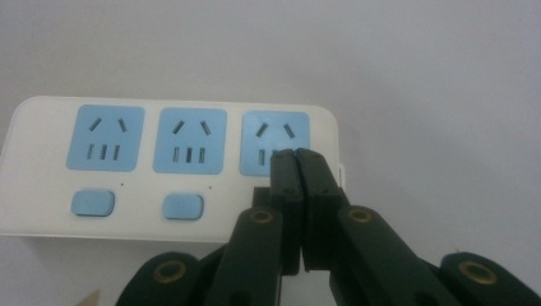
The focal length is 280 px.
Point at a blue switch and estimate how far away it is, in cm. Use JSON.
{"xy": [92, 202], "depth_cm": 12.7}
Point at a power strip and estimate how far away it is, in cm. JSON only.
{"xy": [124, 168], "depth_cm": 13.4}
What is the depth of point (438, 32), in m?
0.197
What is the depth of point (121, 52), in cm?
18.6
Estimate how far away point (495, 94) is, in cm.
18.5
